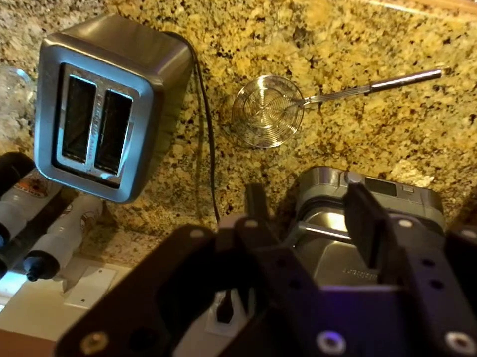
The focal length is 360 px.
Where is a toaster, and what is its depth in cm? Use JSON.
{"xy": [114, 66], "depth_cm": 51.5}
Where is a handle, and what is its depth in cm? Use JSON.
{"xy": [419, 77], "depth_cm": 65.6}
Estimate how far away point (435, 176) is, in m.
0.77
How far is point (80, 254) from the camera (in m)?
0.89
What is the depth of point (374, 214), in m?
0.14
